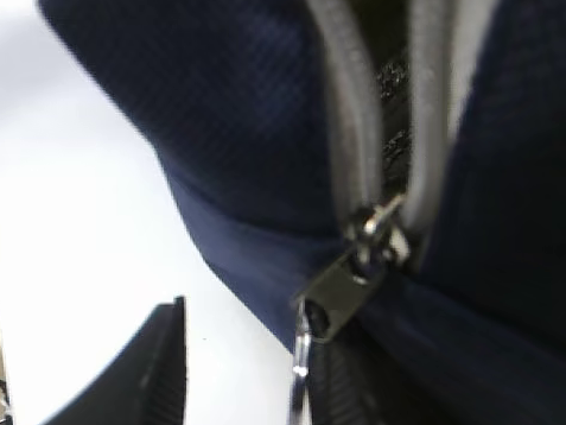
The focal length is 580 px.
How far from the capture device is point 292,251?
0.301ft

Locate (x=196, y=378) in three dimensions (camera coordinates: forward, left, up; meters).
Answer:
(0.178, 0.027, -0.051)

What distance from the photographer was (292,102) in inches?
2.70

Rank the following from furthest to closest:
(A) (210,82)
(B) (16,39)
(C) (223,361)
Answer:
(B) (16,39), (C) (223,361), (A) (210,82)

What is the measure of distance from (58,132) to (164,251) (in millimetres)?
81

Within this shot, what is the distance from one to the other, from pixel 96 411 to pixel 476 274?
2.07 inches

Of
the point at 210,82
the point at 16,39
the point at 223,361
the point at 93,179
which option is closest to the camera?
the point at 210,82

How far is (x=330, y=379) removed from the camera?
0.322ft

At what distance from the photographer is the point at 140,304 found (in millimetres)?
194

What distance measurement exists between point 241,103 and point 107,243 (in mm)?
153

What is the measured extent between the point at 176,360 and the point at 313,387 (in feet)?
0.09

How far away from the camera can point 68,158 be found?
23.4cm

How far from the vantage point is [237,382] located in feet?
0.58

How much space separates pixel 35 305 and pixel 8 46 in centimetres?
14.8

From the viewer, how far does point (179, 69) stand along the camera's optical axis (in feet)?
0.22

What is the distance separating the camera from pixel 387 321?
0.09 m

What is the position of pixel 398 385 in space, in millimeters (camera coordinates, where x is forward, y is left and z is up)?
(85, -16, -25)

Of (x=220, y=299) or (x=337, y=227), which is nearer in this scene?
(x=337, y=227)

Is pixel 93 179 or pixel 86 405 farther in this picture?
pixel 93 179

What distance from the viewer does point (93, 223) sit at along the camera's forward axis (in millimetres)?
214

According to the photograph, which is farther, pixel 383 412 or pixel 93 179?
pixel 93 179

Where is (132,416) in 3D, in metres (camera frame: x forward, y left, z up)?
(0.075, 0.020, -0.027)
